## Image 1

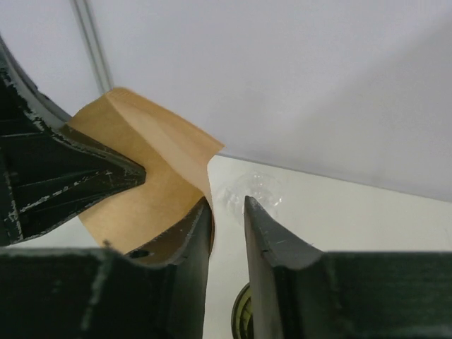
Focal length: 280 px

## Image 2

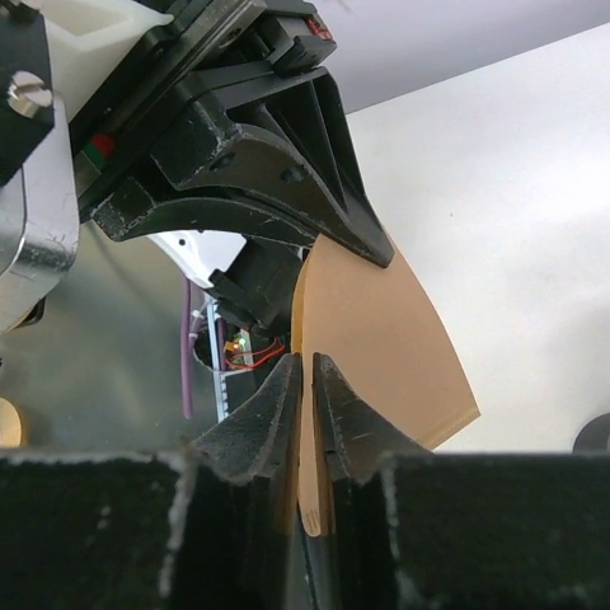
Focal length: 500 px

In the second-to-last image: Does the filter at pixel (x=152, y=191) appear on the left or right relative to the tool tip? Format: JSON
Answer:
{"result": "left"}
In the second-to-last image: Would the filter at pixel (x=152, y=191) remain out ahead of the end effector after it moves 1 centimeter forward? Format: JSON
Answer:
{"result": true}
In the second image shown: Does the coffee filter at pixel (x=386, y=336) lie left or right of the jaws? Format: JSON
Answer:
{"result": "right"}
